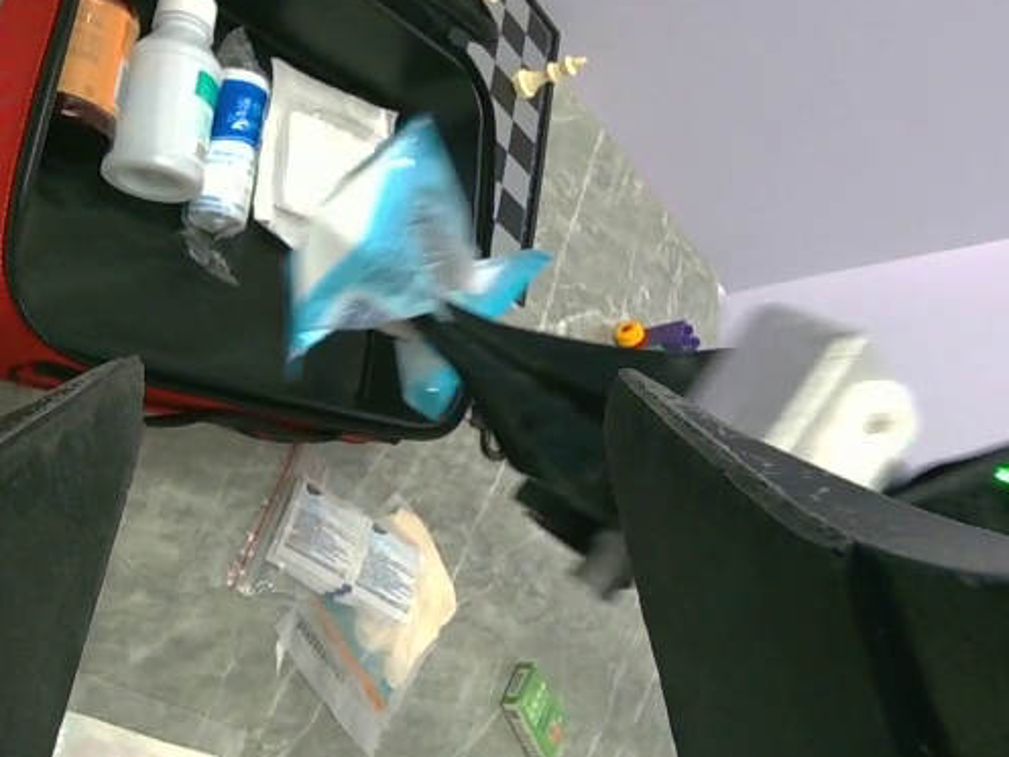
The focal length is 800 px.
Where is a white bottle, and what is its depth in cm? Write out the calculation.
Position in the image: (155, 159)
Edge pixels: (127, 81), (211, 105)
Size in pixels = √((211 − 127)² + (105 − 81)²) = 87 px
Real size ≈ 3.8 cm
Distance = focal length × real size / size in pixels = 800 × 3.8 / 87 = 34.9 cm
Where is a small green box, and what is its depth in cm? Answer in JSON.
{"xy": [531, 705], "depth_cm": 54.4}
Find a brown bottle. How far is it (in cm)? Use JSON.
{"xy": [106, 27], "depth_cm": 33.9}
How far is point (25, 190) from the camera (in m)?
0.274
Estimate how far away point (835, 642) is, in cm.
7.0
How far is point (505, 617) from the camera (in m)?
0.567
